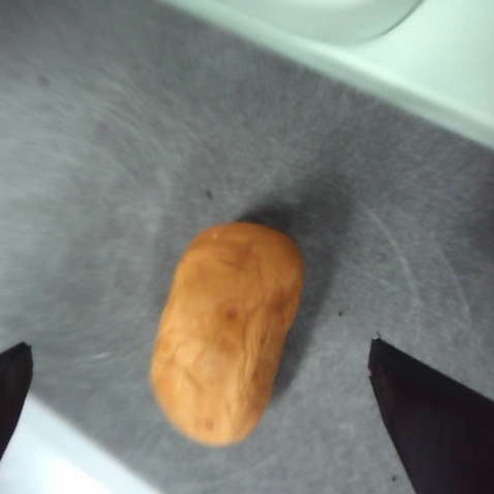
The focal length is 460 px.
Q: Where in the image do you see an orange-brown potato, and how far from the camera (in centimetres)?
A: 230,328, 16.8cm
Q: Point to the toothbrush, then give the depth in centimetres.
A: I can't answer that: there isn't a toothbrush in the photo.
